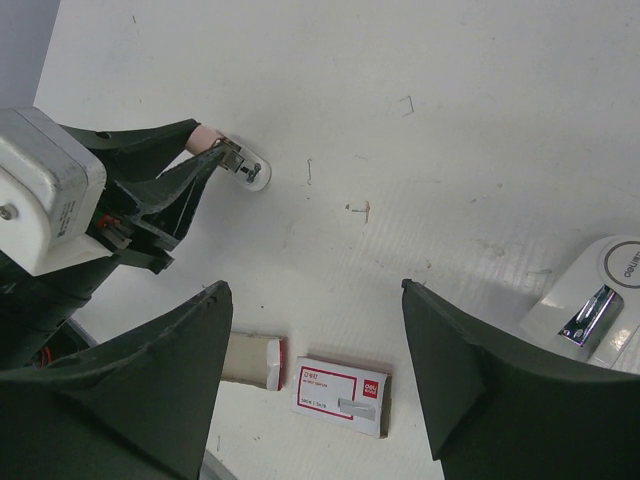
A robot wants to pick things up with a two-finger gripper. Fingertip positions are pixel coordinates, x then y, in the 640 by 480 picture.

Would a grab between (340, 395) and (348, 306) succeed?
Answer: No

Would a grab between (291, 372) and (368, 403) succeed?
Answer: No

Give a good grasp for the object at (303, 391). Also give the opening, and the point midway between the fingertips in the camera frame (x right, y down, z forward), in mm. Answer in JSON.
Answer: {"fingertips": [[339, 436], [346, 346]], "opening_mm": 60, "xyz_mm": [14, 100, 262]}

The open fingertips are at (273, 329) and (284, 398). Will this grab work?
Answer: Yes

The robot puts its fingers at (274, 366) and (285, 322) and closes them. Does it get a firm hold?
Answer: No

